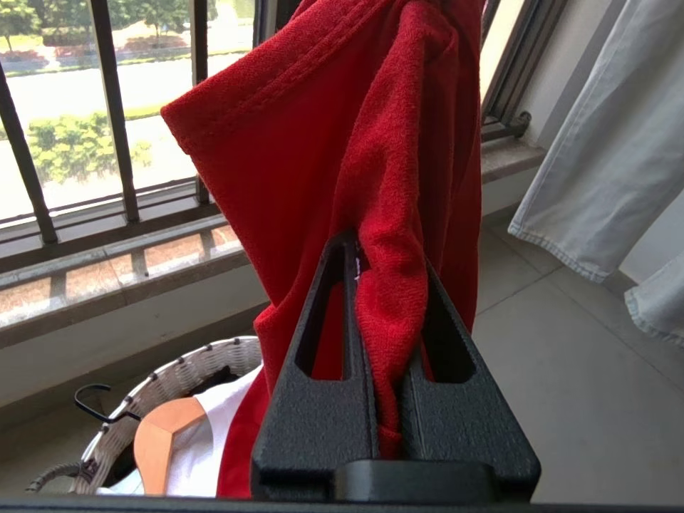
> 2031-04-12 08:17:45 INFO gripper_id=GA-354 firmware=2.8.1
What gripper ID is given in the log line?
GA-354
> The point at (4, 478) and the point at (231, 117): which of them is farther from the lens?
the point at (4, 478)
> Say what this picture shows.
A black gripper is holding a piece of fabric near a sunny window, with a basket on the floor behind it.
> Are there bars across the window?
Yes, dark bars run across the window.
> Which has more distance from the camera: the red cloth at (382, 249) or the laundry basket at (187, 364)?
the laundry basket
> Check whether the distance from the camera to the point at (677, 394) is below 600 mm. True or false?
false
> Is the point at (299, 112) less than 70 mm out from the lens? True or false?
false
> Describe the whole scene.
A black gripper pinches a red cloth in front of a barred window with greenery outside. Below it, a woven basket holds white fabric and a wooden hanger on a tiled floor. Pale fabric with a scalloped edge hangs on the right.
